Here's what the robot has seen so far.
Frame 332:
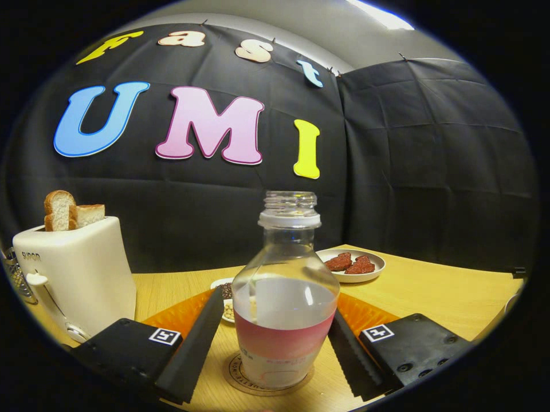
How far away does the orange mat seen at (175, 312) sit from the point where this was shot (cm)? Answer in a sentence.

Judging by eye, the orange mat seen at (175, 312) is 9.0 centimeters from the camera.

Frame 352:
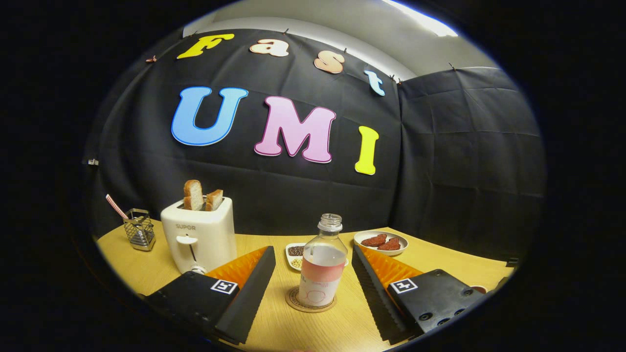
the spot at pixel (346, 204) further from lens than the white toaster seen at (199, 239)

Yes.

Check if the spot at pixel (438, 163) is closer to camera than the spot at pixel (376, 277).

No.

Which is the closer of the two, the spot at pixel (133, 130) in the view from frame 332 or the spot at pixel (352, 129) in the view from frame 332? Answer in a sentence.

In the comparison between the spot at pixel (133, 130) in the view from frame 332 and the spot at pixel (352, 129) in the view from frame 332, the closer to the camera is the spot at pixel (133, 130) in the view from frame 332.

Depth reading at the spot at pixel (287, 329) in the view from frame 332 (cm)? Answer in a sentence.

Relative to the camera, the spot at pixel (287, 329) in the view from frame 332 sits at a depth of 7.7 centimeters.

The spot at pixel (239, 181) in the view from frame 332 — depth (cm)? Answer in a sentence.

Seen from the camera, the spot at pixel (239, 181) in the view from frame 332 lies at a depth of 55.4 centimeters.

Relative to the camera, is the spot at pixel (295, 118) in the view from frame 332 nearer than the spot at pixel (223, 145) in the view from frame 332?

No.

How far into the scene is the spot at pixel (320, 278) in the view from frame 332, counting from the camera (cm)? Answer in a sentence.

The spot at pixel (320, 278) in the view from frame 332 appears at a camera distance of 9.3 centimeters.

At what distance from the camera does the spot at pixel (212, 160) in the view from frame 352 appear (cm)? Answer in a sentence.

From where the picture was taken, the spot at pixel (212, 160) in the view from frame 352 is about 46.5 centimeters away.

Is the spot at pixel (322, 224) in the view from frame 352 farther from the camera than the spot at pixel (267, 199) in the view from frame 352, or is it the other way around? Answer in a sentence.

Comparing the spot at pixel (322, 224) in the view from frame 352 with the spot at pixel (267, 199) in the view from frame 352, the object at greater depth is the spot at pixel (267, 199) in the view from frame 352.

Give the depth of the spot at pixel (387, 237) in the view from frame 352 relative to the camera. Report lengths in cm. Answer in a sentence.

In camera coordinates, the spot at pixel (387, 237) in the view from frame 352 has a depth of 56.6 centimeters.

